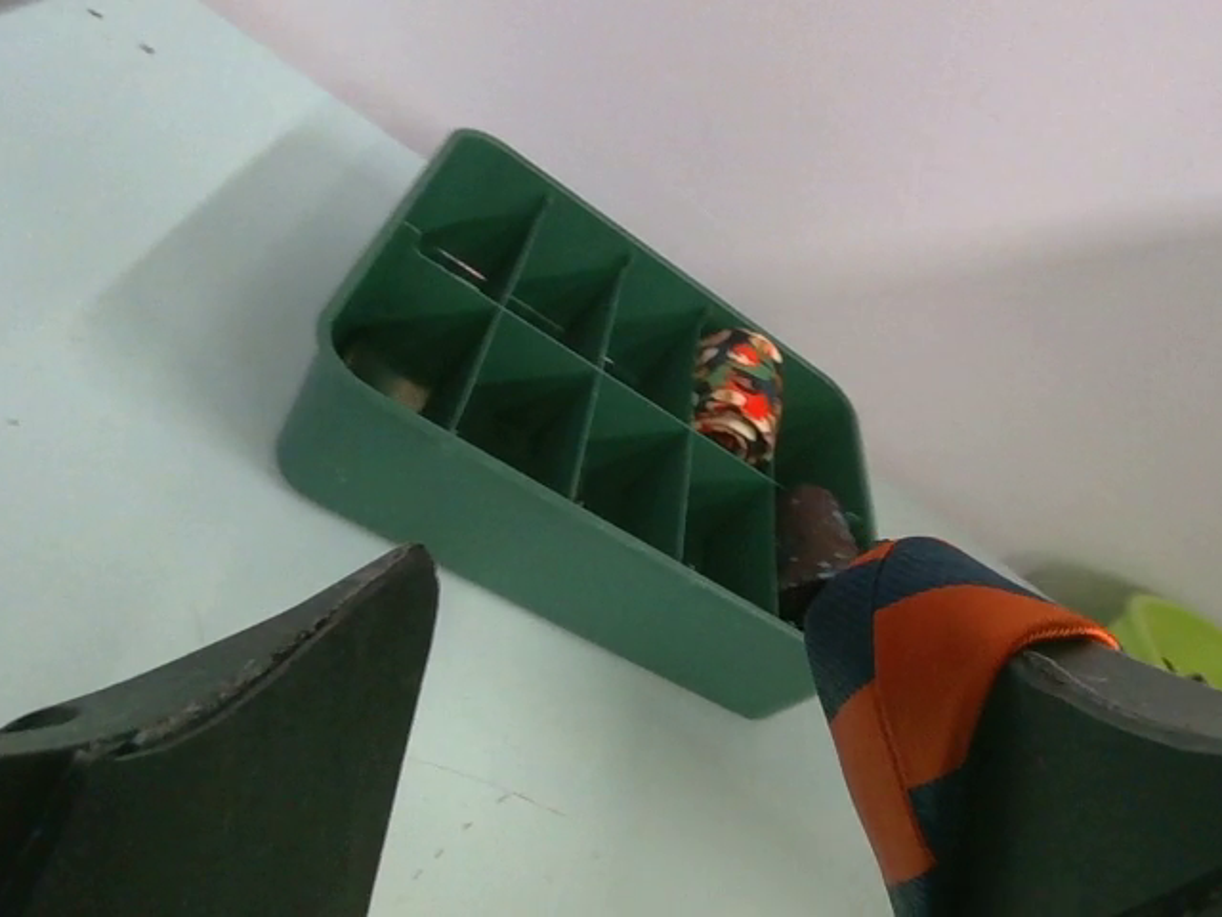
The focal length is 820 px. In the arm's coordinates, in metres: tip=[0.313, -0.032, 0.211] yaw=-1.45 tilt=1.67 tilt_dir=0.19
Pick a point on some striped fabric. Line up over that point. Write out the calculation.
Striped fabric: pixel (921, 621)
Spot straight below the gripper: (272, 889)
Error right in the image ≈ 0.019 m
Error up in the image ≈ -0.029 m (measured in the arm's xy plane; from this camera angle, the point appears above the landing spot)
Image right, in the arm's axes = (cos(yaw), sin(yaw)) = (cos(-1.45), sin(-1.45)) = (0.121, -0.993)
Image up, in the arm's axes = (-sin(yaw), cos(yaw)) = (0.993, 0.121)
Move = error right * image right + error up * image up = 0.019 * (0.121, -0.993) + (-0.029) * (0.993, 0.121) = (-0.026, -0.022) m
Target = tip + move = (0.313, -0.032) + (-0.026, -0.022) = (0.287, -0.054) m
Distance to move = sqrt((-0.026)^2 + (-0.022)^2) = 0.034 m
Lined up already (within 0.02 m)? 0.034 >= 0.02, so no
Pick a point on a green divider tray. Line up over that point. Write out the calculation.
Green divider tray: pixel (484, 306)
Spot straight below the gripper: (272, 889)
Error right in the image ≈ -0.002 m
Error up in the image ≈ 0.248 m
Image right, in the arm's axes = (cos(yaw), sin(yaw)) = (cos(-1.45), sin(-1.45)) = (0.121, -0.993)
Image up, in the arm's axes = (-sin(yaw), cos(yaw)) = (0.993, 0.121)
Move = error right * image right + error up * image up = -0.002 * (0.121, -0.993) + 0.248 * (0.993, 0.121) = (0.246, 0.032) m
Target = tip + move = (0.313, -0.032) + (0.246, 0.032) = (0.559, 0.000) m
Distance to move = sqrt(0.246^2 + 0.032^2) = 0.248 m
Lined up already (within 0.02 m)? 0.248 >= 0.02, so no
